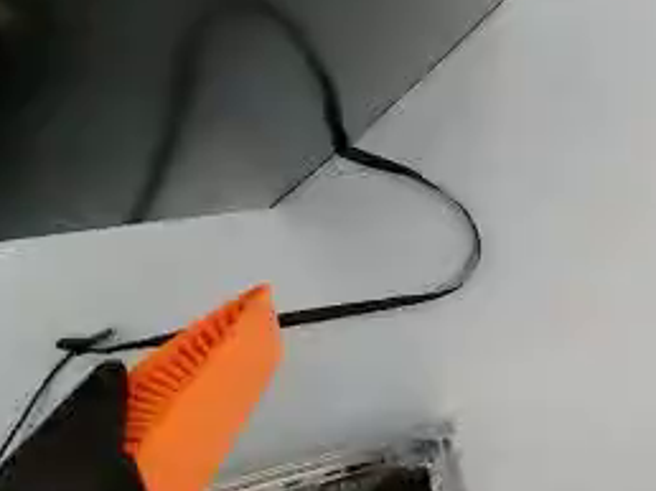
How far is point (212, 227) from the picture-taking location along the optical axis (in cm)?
90.6

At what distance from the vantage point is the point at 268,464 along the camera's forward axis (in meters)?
0.957

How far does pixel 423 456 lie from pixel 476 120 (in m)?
0.483

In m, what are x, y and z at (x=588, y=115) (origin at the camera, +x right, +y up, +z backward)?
(0.398, 0.201, -0.884)

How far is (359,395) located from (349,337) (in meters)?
0.086

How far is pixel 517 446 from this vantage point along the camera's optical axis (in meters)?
0.921

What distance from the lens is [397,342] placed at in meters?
0.934

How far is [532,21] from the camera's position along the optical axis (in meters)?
0.884

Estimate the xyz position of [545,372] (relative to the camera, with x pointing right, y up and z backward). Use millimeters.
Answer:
(327, -202, -913)

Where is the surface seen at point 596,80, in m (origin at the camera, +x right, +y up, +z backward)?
(0.411, 0.259, -0.879)

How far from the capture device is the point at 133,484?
0.446ft

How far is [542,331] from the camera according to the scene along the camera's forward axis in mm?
911

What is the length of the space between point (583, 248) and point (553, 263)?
2.17 inches

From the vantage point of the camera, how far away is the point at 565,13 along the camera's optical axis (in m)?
0.878

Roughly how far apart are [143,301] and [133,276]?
0.035m

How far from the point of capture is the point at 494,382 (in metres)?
0.922
